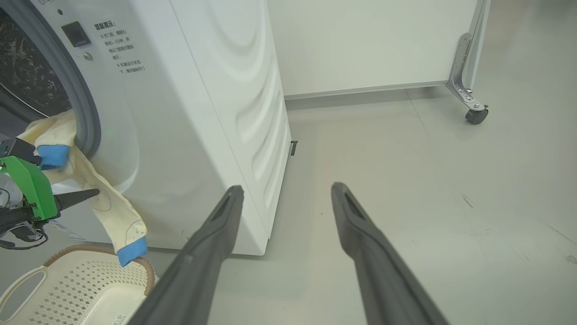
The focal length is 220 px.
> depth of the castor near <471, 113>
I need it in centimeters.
66.8 cm
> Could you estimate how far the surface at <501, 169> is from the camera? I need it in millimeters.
546 mm
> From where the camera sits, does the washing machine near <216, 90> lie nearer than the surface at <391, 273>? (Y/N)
N
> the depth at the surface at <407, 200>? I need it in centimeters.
53.2 cm
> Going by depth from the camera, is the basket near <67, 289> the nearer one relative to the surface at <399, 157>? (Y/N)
Y
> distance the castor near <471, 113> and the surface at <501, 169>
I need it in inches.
8.2 in
